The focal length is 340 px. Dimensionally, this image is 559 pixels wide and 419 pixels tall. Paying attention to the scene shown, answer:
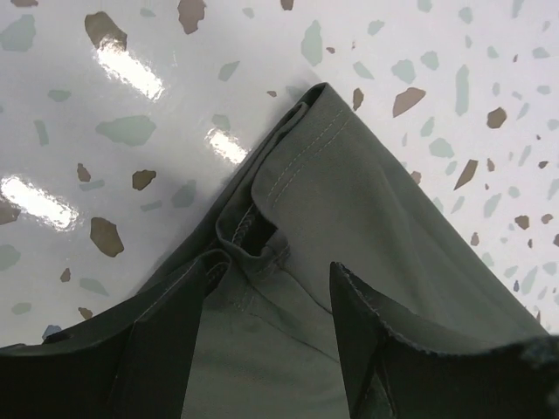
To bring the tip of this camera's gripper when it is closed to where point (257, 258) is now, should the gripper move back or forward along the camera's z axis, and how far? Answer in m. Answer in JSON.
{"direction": "forward", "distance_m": 0.022}

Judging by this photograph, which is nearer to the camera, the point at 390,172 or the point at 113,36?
the point at 113,36

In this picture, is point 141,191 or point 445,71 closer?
point 141,191

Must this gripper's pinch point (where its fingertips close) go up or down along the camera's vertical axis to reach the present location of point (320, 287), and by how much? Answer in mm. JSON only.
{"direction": "down", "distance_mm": 21}

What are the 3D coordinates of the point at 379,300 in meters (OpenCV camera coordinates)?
(0.027, 0.025, 0.098)

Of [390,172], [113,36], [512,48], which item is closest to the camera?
[113,36]

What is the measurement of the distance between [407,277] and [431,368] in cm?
20.1

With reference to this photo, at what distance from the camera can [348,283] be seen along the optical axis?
0.373ft

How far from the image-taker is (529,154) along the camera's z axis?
259mm

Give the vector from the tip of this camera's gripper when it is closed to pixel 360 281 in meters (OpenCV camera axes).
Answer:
(0.034, -0.001, -0.031)

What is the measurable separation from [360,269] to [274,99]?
119mm

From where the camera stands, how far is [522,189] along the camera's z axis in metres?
0.264

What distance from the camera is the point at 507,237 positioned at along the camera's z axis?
26.9cm

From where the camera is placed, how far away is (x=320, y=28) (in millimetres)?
181

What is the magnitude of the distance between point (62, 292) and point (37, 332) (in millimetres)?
22

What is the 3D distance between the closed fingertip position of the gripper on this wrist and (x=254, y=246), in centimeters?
3.6

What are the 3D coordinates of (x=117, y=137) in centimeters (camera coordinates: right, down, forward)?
(-7.8, -3.5, 15.7)

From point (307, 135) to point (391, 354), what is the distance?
0.127 metres

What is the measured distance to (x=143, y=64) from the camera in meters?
0.155

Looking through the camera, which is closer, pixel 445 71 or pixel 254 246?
pixel 254 246

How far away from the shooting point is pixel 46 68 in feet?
0.468

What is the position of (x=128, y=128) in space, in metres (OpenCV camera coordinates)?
(-0.073, -0.039, 0.158)

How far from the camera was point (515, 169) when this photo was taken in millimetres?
257

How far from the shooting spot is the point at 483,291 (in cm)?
26.7

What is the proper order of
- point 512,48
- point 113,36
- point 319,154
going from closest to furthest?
point 113,36 < point 319,154 < point 512,48

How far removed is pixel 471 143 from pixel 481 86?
0.038 meters

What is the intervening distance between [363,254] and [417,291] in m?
0.059
